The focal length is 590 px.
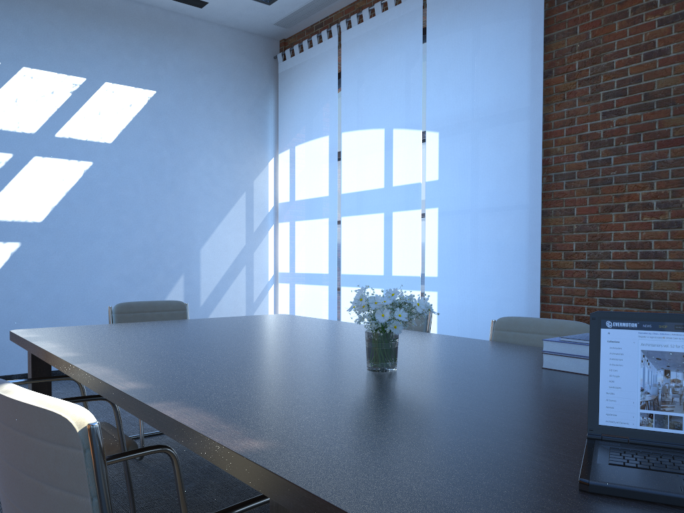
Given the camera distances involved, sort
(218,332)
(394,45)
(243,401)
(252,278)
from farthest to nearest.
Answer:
(252,278), (394,45), (218,332), (243,401)

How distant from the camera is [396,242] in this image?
5.75 meters

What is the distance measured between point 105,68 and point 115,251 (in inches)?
75.6

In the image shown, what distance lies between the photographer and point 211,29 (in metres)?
6.93

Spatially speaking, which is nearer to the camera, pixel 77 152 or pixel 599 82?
pixel 599 82

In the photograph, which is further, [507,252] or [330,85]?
[330,85]

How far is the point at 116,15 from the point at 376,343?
226 inches

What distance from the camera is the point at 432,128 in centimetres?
536

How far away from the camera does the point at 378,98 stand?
19.4 feet

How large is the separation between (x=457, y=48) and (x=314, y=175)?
2289 millimetres

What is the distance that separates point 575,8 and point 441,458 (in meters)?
4.22

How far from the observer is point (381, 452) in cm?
119

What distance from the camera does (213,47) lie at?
695cm

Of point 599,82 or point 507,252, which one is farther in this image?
point 507,252

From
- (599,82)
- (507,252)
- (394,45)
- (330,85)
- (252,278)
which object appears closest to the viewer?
(599,82)

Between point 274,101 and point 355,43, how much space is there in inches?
64.2

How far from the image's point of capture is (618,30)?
4.08 meters

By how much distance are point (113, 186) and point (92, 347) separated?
4099 mm

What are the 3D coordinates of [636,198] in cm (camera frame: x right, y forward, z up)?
(199, 400, 55)

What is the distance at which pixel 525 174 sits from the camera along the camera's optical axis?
4.59 meters

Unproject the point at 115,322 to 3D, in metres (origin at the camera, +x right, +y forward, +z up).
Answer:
(-1.49, 3.91, -0.28)

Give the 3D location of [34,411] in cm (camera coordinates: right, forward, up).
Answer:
(-60, 115, -26)

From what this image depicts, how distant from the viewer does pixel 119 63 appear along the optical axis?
20.7ft
